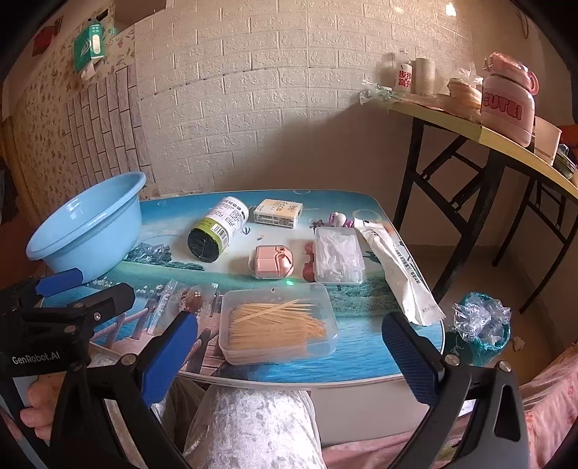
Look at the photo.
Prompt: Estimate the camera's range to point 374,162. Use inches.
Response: 30.5 in

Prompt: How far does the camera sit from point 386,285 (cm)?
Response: 22.7 cm

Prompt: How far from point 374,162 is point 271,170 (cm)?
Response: 40.6 cm

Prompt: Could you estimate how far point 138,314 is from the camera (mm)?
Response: 196 mm

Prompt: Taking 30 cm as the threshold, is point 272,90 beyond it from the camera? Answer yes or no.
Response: Yes

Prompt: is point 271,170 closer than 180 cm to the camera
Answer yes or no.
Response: Yes

